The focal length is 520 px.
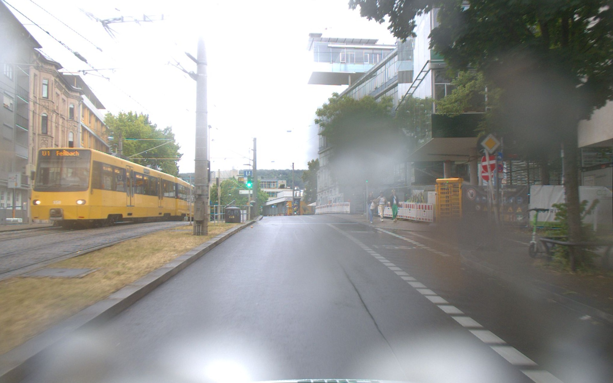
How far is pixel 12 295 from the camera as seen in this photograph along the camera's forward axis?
676cm

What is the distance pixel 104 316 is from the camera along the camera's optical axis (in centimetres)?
594

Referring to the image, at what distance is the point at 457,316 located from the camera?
21.6 feet

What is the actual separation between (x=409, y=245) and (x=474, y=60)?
708 centimetres

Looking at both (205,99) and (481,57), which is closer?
(481,57)

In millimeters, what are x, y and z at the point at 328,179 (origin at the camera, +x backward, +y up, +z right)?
(-61537, 1004, 2025)

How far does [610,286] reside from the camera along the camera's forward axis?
828 centimetres

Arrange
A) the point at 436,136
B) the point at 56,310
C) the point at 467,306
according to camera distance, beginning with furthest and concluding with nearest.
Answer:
the point at 436,136 → the point at 467,306 → the point at 56,310

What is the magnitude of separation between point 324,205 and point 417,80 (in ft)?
106

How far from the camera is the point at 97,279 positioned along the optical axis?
8.04 m

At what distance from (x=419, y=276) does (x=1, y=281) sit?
724 cm

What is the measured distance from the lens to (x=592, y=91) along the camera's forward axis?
9472 millimetres

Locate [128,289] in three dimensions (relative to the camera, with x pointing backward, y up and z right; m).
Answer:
(-7.35, -1.37, -2.61)

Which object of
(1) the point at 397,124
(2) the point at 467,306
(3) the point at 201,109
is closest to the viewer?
(2) the point at 467,306

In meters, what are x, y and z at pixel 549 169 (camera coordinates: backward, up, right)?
(-24.91, 0.88, 11.51)

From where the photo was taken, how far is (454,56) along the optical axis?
35.3ft

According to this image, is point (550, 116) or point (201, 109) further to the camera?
point (201, 109)

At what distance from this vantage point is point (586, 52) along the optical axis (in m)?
11.0

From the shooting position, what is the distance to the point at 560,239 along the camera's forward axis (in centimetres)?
1047

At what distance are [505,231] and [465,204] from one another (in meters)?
3.30

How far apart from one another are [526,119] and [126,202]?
69.2 feet

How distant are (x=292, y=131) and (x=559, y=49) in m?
54.0

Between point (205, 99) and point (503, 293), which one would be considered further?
point (205, 99)
